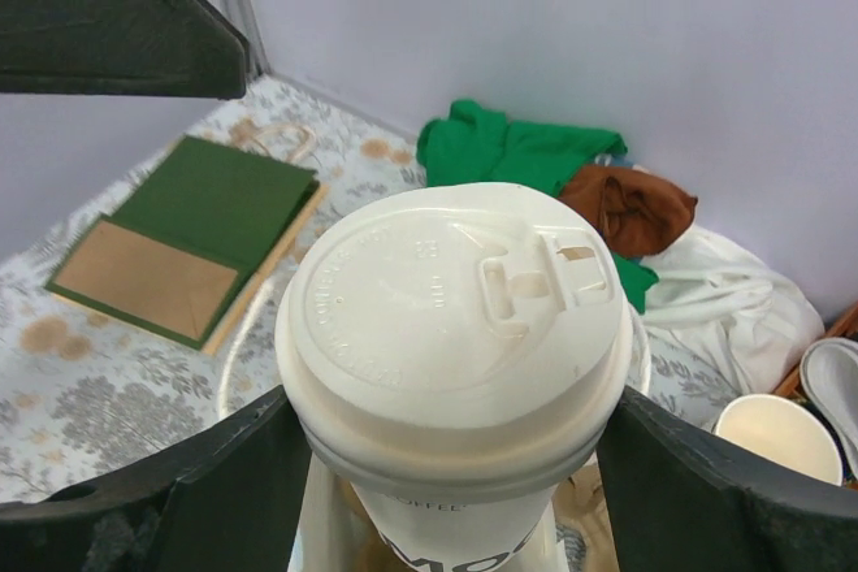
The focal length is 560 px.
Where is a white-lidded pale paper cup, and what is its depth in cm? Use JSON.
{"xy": [453, 328], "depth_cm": 12.4}
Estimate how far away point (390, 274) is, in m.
0.135
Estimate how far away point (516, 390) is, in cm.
11.1
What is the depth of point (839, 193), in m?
0.548
